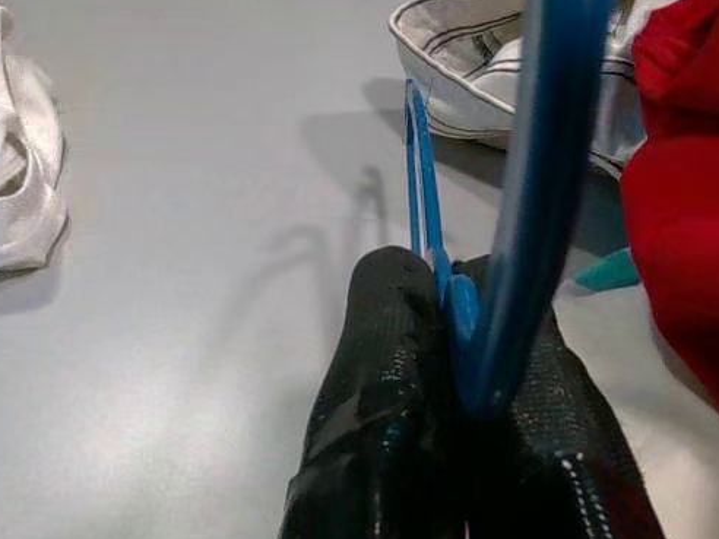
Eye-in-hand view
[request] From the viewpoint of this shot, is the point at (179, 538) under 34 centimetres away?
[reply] yep
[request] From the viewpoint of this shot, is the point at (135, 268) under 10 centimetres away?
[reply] nope
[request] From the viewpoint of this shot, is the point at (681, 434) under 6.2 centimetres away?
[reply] nope
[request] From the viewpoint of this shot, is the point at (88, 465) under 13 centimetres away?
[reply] nope
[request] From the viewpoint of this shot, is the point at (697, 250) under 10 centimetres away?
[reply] nope
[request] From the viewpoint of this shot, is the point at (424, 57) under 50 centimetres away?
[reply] yep
